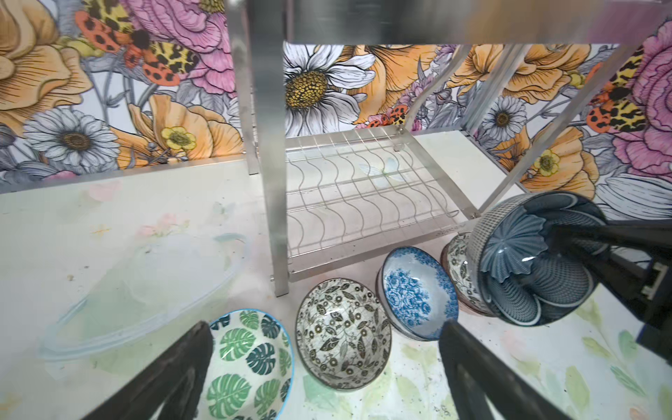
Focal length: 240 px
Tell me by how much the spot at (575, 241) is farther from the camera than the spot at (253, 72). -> Around 7.1 cm
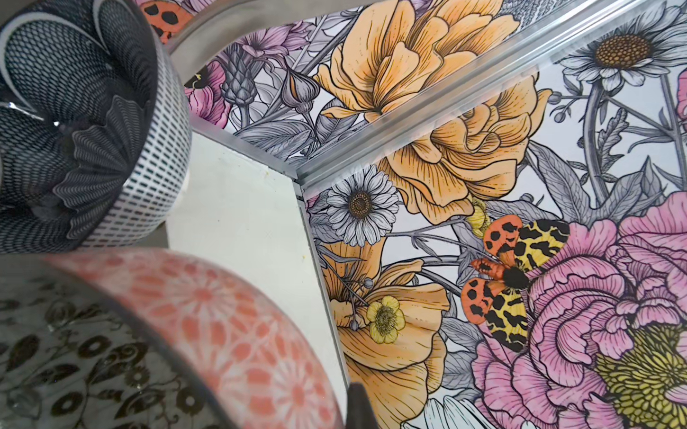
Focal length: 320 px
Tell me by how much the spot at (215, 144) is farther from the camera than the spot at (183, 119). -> Around 21.7 cm
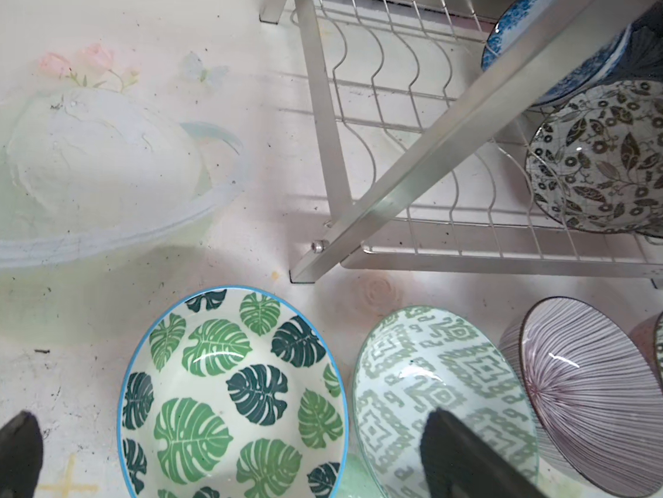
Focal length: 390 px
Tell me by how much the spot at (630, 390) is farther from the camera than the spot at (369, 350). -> Around 6.2 cm
